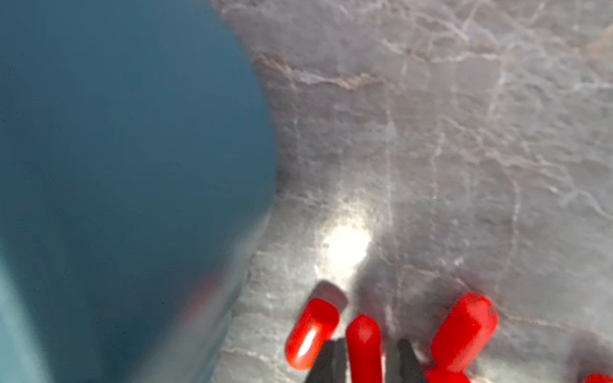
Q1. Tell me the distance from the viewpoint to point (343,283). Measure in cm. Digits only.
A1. 10.2

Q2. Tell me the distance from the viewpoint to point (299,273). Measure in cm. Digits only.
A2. 10.7

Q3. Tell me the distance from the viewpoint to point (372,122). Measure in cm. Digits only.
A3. 8.4

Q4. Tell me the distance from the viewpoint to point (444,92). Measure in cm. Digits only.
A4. 7.5

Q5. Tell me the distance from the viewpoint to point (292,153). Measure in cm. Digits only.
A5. 9.4

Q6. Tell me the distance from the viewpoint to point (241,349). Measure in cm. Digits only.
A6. 12.6

